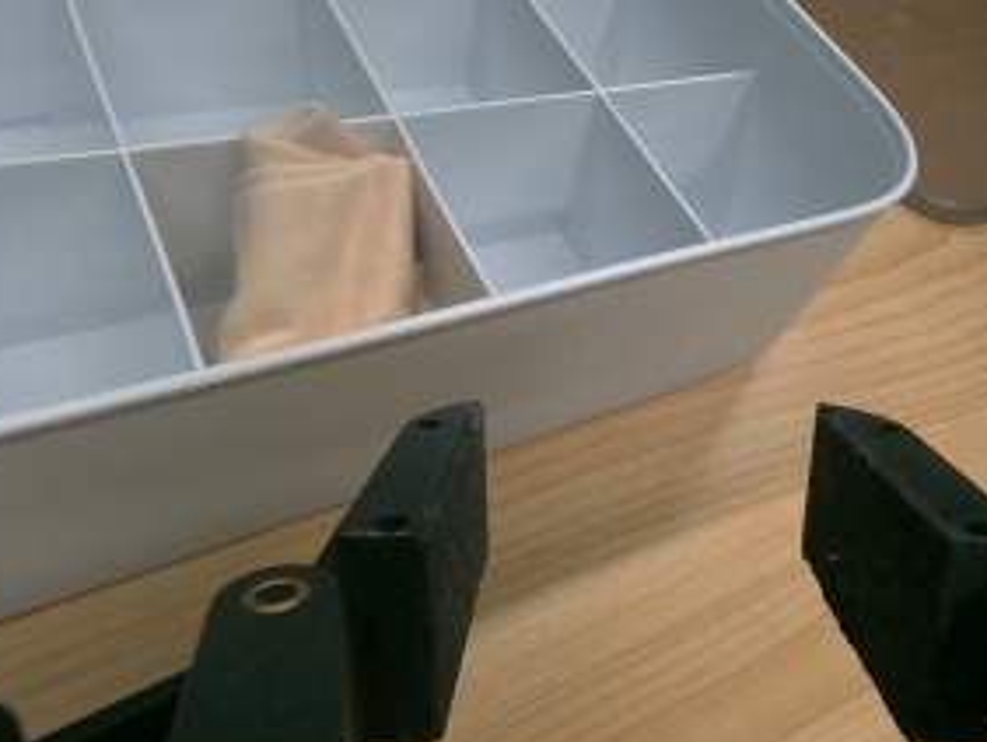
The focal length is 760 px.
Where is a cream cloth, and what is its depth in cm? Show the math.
Position in the image: (327, 271)
Opposite edges: (236, 235), (410, 220)
Size in pixels = sqrt((410 - 236)^2 + (235 - 220)^2) = 175 px
Actual size: about 4.0 cm
Depth = focal length * actual size / size in pixels = 760 * 4.0 / 175 = 17.4 cm
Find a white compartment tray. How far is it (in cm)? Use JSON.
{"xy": [719, 113], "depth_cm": 24.9}
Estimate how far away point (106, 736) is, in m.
0.06
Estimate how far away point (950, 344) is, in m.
0.28
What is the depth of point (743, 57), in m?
0.24
